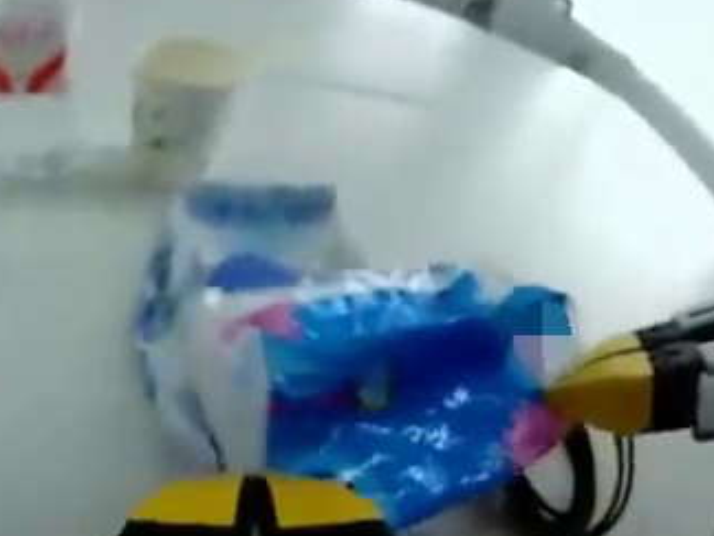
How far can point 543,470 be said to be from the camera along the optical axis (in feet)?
0.811

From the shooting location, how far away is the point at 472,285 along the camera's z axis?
0.191 meters

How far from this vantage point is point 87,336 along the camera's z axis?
0.186 meters

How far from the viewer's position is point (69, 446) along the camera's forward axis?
0.151 metres

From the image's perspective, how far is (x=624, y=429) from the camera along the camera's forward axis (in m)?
0.148

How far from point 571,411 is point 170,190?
25.0cm

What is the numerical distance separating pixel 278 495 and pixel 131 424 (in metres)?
0.110

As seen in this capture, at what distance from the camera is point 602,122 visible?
41.35 inches

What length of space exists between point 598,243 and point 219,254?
0.438 m

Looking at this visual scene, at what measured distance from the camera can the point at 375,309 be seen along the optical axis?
0.161 m

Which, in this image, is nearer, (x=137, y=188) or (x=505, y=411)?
(x=505, y=411)

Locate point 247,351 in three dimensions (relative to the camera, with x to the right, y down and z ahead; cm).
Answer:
(-3.2, 2.5, 13.6)

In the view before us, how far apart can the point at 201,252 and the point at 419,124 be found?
12.87 inches

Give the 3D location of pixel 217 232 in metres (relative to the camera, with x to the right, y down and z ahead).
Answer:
(-0.077, -0.020, 0.249)

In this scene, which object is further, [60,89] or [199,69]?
[199,69]

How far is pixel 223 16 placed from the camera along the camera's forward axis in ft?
1.693

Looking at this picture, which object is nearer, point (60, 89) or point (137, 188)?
point (60, 89)

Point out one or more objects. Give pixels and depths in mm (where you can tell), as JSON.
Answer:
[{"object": "paper cup", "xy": [184, 113], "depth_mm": 231}, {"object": "crinkled blue plastic packet", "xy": [408, 387], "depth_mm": 154}, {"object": "coiled black cable", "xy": [565, 486]}, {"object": "water bottle", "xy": [29, 23]}]
